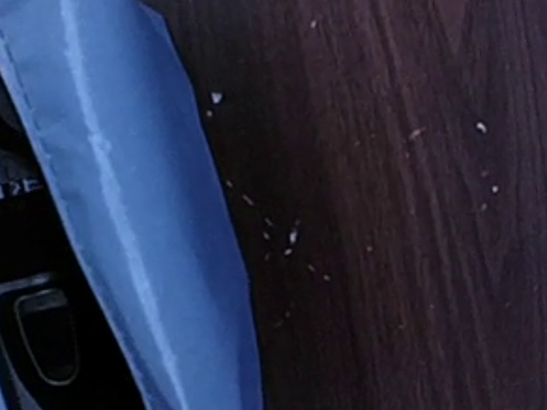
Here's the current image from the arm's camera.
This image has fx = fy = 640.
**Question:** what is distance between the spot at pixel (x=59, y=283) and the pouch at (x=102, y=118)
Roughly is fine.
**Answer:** 3 cm

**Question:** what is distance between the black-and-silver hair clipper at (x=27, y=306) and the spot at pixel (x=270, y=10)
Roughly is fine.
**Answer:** 13 cm

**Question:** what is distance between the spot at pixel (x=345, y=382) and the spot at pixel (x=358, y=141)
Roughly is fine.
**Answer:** 8 cm

